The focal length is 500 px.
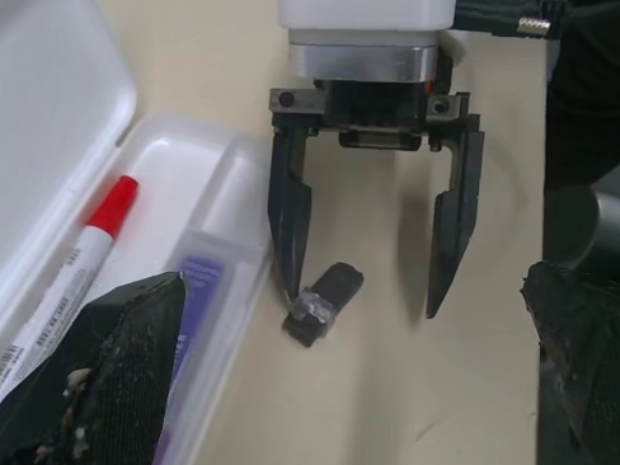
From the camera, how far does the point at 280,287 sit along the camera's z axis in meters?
0.25

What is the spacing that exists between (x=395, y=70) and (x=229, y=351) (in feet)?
0.43

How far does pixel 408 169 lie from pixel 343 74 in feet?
0.45

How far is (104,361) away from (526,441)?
20.7 centimetres

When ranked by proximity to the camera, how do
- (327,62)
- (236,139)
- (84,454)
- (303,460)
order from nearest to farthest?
(84,454) < (327,62) < (303,460) < (236,139)

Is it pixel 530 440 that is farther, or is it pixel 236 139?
pixel 236 139

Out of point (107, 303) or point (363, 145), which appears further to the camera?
point (363, 145)

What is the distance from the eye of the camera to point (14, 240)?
0.23m

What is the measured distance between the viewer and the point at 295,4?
5.89 inches

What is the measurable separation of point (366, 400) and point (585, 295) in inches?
6.10

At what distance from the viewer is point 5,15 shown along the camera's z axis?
0.20 metres

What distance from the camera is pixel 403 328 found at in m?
0.24

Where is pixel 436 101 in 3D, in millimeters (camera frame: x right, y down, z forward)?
(49, -50, 195)

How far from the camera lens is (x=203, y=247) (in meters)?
0.20

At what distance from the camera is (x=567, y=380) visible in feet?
0.27

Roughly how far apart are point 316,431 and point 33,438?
0.569 ft

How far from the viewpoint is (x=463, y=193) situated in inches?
8.06

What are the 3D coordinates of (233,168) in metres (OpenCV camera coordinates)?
(-0.042, -0.036, 0.286)

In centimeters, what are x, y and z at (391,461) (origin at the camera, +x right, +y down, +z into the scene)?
(3.5, 9.6, 21.1)

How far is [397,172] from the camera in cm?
28.7

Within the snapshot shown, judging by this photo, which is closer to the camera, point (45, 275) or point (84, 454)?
point (84, 454)

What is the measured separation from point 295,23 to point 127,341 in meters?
0.11

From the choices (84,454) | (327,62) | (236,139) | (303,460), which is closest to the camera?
(84,454)
